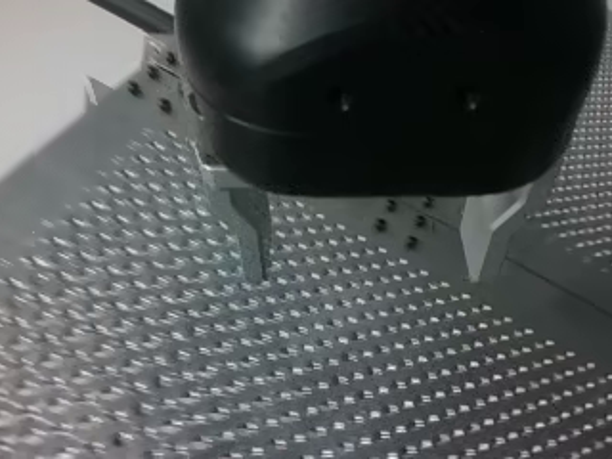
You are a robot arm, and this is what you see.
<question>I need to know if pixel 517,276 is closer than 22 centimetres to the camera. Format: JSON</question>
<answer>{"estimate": false}</answer>
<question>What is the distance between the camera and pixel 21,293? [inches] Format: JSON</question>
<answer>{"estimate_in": 14.2}</answer>
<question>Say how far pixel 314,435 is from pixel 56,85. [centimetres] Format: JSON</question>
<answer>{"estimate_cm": 34.8}</answer>
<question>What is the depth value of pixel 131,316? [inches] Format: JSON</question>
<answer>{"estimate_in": 14.7}</answer>
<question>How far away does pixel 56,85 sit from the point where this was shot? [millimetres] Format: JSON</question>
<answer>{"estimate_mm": 489}</answer>
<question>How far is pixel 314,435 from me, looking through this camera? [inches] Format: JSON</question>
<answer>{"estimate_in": 14.3}</answer>
